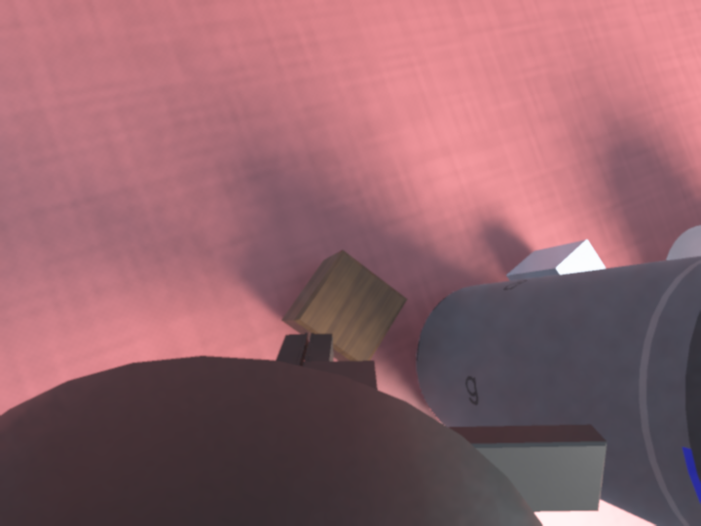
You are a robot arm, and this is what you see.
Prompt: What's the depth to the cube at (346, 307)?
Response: around 0.148 meters

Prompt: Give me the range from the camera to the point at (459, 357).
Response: around 0.150 meters

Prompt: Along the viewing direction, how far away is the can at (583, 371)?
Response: around 0.100 meters

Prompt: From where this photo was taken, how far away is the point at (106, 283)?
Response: around 0.153 meters

